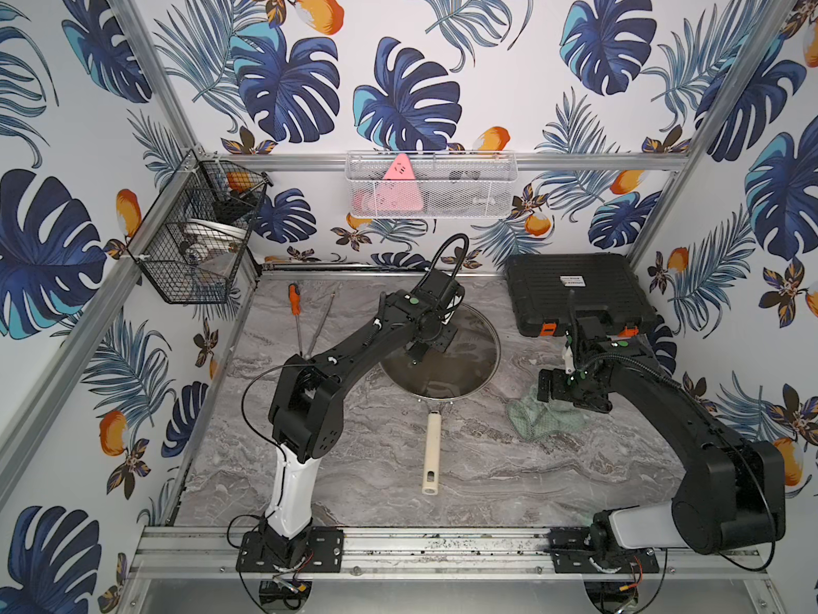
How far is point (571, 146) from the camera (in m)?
0.934
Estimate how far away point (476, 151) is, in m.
0.944
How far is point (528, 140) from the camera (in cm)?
92.3
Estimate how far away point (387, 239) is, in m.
1.178
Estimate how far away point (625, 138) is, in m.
0.927
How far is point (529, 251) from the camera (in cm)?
121.6
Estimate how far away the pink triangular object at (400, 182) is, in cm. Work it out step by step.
Physical size ≈ 13.1 cm
Edges: (400, 154), (400, 211)
Size in the image = 211 - 154 = 57 px
Focal length ≈ 390 px
Distance from the camera = focal length × physical size / size in the image = 390 × 13.1 / 57 = 89.6 cm
